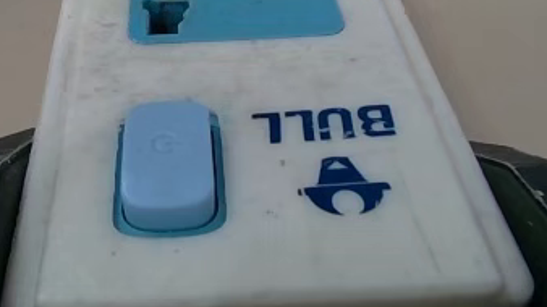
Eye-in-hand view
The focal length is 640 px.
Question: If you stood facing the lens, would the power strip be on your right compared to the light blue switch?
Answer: no

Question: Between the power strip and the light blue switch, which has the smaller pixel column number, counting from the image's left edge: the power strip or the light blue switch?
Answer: the light blue switch

